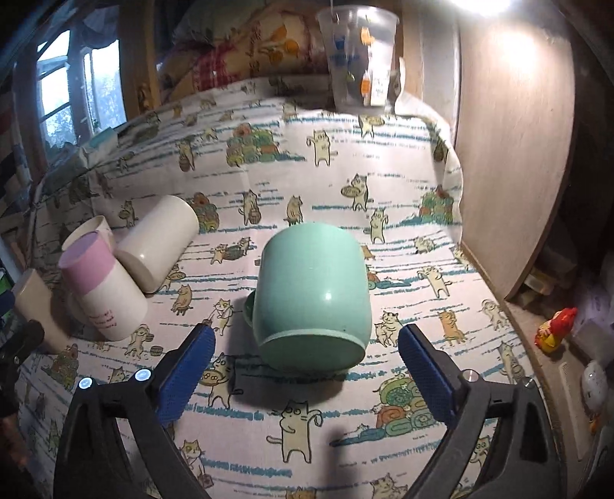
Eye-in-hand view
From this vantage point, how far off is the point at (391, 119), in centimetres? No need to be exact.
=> 28 centimetres
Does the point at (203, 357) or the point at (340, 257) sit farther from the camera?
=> the point at (340, 257)
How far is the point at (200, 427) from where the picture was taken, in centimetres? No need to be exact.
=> 13 centimetres
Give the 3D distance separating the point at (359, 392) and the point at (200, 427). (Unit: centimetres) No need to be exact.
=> 13 centimetres
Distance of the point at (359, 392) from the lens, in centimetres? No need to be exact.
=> 16 centimetres
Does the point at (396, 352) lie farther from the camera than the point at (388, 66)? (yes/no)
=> no
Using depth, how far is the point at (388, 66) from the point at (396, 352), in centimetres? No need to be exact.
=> 34 centimetres
